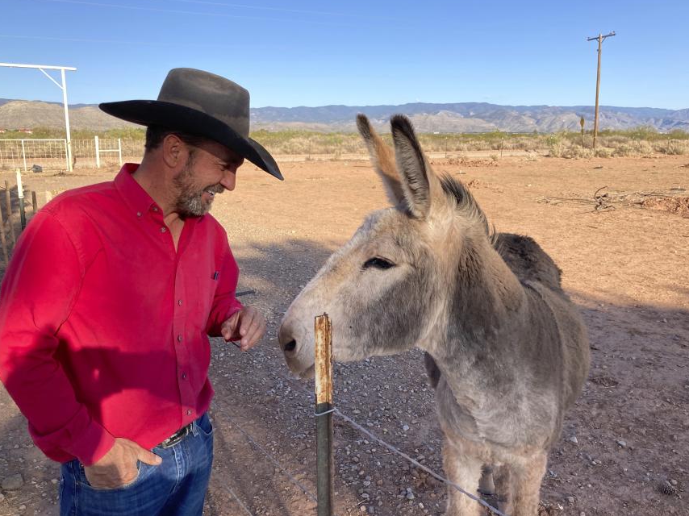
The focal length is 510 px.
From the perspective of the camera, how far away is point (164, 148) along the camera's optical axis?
6.17 feet

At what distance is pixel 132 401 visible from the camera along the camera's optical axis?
1906 millimetres

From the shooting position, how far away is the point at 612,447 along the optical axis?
4332 millimetres

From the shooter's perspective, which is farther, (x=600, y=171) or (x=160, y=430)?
(x=600, y=171)

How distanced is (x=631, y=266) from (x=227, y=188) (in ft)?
32.1

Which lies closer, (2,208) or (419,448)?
(419,448)

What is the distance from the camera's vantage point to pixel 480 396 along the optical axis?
2.38 m

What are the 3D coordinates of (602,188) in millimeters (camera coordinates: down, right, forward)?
(-2392, 8841, 17231)

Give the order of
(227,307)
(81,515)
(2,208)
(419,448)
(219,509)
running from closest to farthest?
(81,515)
(227,307)
(219,509)
(419,448)
(2,208)

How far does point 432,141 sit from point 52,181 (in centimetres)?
4537

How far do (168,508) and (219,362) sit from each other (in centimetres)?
385

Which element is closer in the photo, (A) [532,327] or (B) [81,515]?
(B) [81,515]

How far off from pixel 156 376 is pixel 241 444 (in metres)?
2.76

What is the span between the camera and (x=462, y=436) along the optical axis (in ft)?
8.76

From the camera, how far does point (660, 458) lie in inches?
163

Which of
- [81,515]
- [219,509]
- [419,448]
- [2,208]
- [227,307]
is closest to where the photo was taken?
[81,515]

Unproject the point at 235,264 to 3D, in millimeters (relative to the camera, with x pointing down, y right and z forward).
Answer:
(36, -563, 2631)

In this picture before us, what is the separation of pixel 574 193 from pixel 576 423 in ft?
51.3

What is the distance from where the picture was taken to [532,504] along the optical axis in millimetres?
2718

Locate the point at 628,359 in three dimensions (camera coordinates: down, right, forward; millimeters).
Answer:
(1199, 3369, 5906)

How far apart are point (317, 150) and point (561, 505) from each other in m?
47.4

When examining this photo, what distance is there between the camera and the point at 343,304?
2087mm

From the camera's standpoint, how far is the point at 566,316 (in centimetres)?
344
